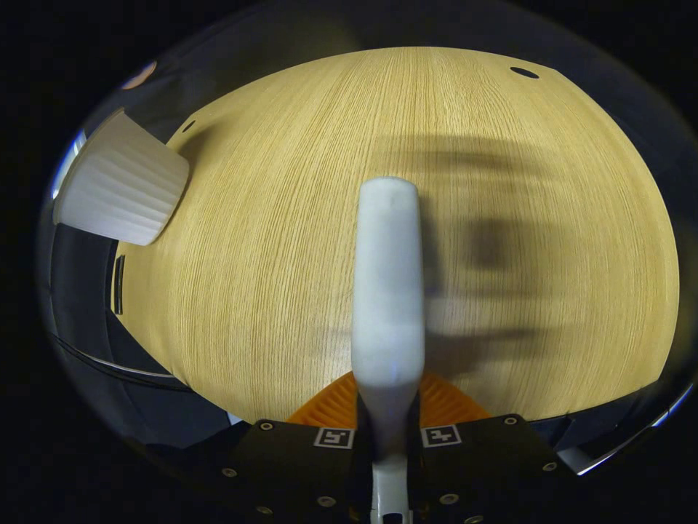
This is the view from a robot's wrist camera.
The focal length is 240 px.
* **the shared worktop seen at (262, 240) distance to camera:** 18.3 centimetres
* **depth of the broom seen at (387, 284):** 10.8 centimetres
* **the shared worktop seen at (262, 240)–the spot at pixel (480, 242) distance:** 16.5 centimetres
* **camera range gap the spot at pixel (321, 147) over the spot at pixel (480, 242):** 5.3 centimetres
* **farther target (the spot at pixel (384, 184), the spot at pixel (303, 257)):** the spot at pixel (303, 257)
